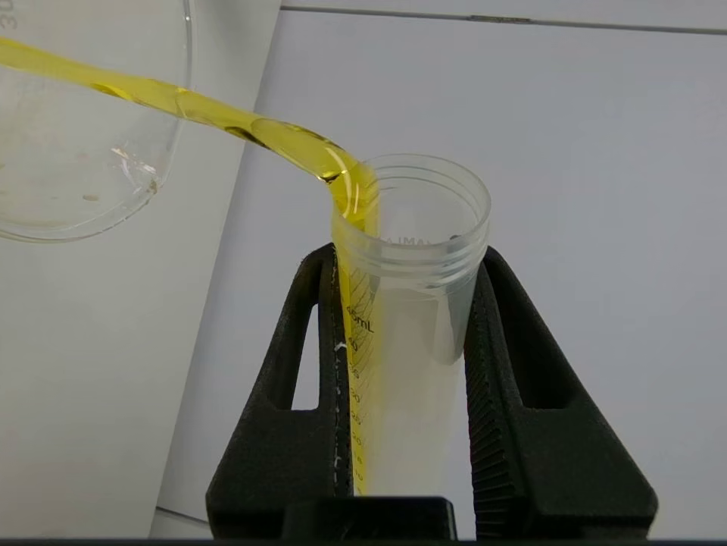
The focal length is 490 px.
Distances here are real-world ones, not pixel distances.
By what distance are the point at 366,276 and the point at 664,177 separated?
10.98 inches

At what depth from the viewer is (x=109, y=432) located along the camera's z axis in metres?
0.27

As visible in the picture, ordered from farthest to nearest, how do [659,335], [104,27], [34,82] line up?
[659,335], [104,27], [34,82]

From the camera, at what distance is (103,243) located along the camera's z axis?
0.25 metres

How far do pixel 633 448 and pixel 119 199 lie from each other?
0.33 metres

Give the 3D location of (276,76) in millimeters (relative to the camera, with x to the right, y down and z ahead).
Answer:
(-69, -156, 392)

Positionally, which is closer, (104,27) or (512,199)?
(104,27)

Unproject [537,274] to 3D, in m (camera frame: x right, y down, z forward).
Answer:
(0.116, 0.001, 0.331)

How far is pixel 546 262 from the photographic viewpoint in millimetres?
332

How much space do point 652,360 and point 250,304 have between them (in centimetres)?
27.2

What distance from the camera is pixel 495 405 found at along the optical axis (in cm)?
11.4

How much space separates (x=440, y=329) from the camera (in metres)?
0.15

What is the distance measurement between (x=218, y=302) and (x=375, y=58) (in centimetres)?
22.1

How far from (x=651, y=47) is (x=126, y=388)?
1.346 ft

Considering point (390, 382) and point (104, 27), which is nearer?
point (390, 382)

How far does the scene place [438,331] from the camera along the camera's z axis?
0.15m

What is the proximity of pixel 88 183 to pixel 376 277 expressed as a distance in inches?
6.52

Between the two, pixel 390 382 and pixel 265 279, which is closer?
pixel 390 382

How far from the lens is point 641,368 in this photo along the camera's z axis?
0.31 meters

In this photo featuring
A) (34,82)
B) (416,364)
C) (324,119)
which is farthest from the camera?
(324,119)

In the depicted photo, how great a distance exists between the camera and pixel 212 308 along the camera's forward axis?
365 millimetres

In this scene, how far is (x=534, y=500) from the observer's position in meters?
0.09

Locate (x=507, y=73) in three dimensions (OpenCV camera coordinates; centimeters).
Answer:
(10.4, -14.5, 36.0)
